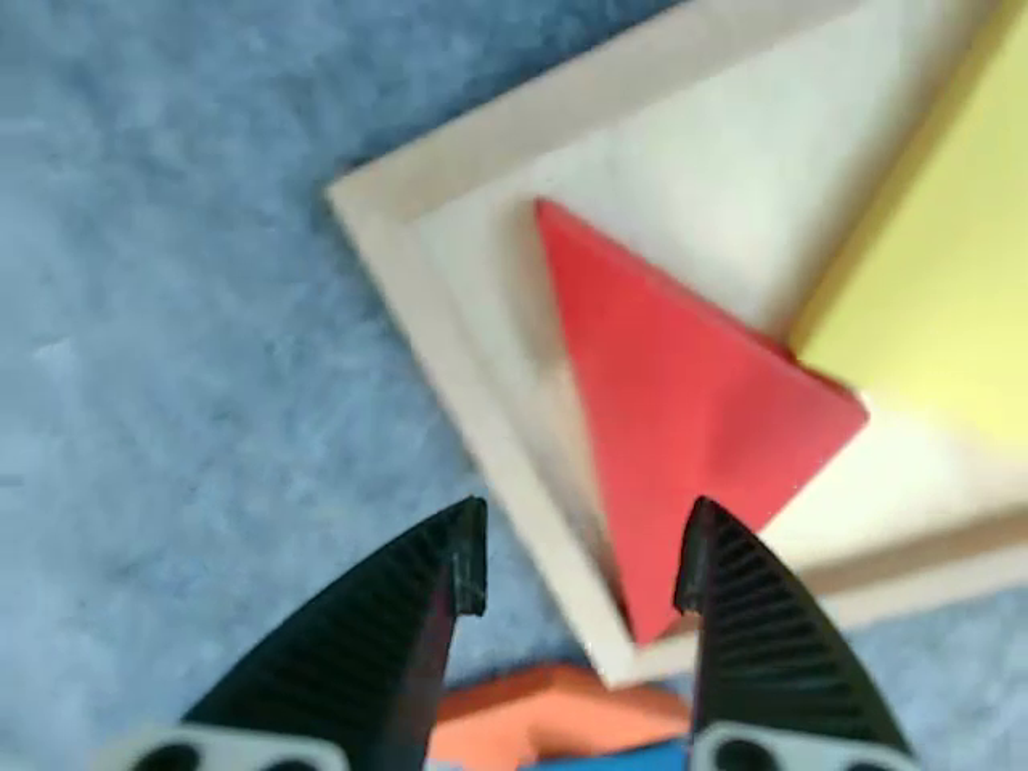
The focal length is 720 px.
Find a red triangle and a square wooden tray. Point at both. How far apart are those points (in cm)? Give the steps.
Red triangle: at (673, 400), depth: about 12.9 cm
Square wooden tray: at (466, 370), depth: about 13.3 cm
Gap in the image plane: about 3.8 cm
Depth gap = 13.3 - 12.9 = 0.4 cm
Total distance = sqrt(gap in the image plane^2 + depth gap^2) = sqrt(3.8^2 + 0.4^2) = 3.8 cm
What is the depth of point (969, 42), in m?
0.105
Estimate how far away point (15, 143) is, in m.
0.124
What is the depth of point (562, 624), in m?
0.165
